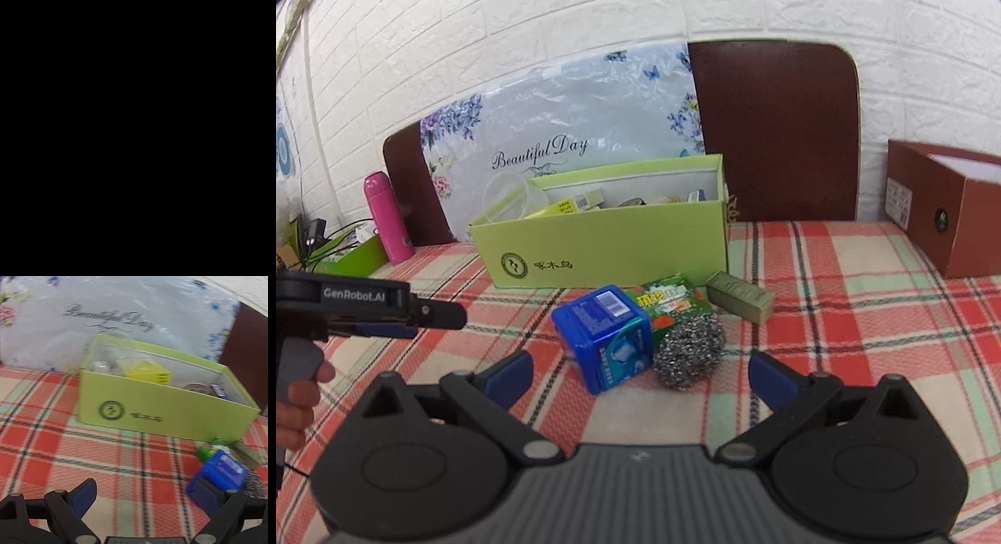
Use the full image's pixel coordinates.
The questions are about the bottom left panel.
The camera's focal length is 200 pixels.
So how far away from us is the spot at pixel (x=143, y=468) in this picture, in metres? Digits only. 0.253
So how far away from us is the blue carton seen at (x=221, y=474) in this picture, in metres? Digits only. 0.203
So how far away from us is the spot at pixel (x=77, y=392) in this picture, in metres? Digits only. 0.353
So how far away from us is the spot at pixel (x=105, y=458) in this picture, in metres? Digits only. 0.251
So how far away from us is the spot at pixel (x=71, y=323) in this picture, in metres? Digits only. 0.357
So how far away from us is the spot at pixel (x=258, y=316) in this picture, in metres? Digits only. 0.345
